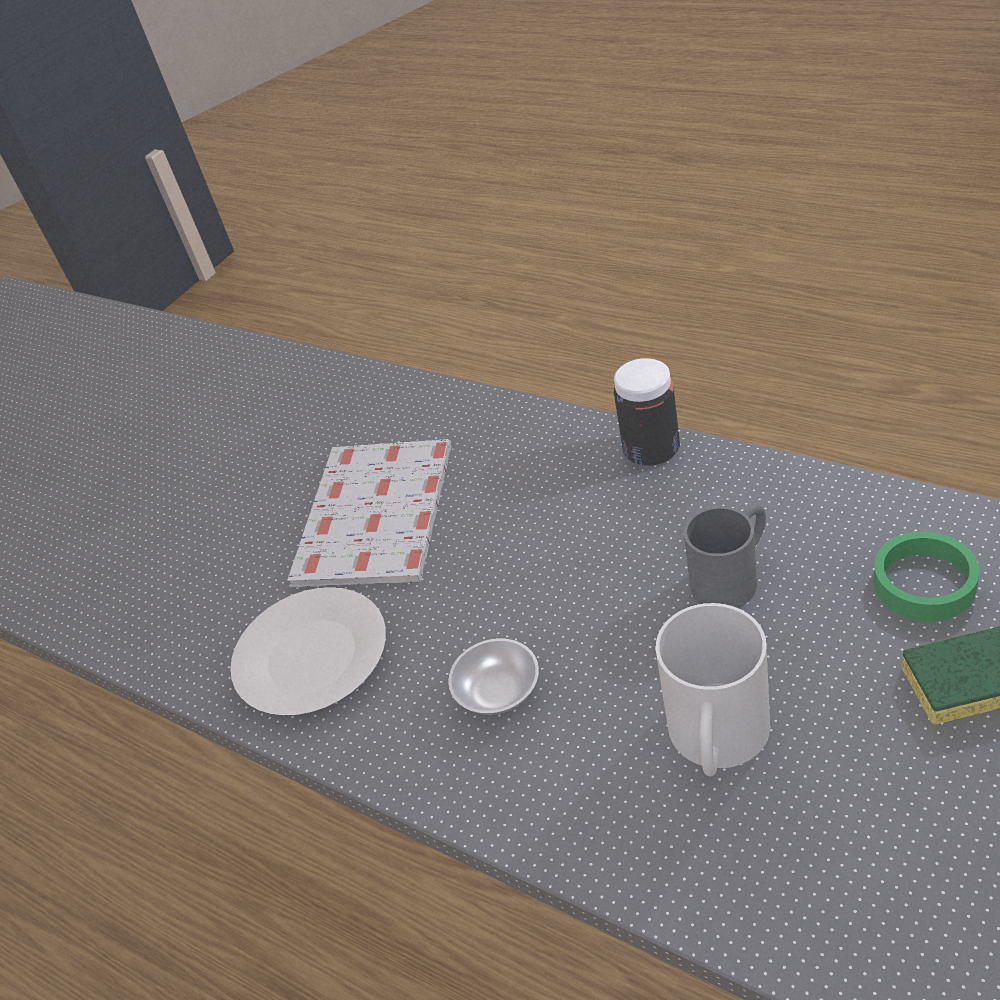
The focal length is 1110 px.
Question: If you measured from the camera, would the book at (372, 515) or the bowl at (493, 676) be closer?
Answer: the bowl

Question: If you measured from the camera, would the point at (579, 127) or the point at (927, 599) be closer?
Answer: the point at (927, 599)

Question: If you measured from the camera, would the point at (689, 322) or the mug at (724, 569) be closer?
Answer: the mug at (724, 569)

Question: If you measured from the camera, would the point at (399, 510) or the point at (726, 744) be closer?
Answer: the point at (726, 744)

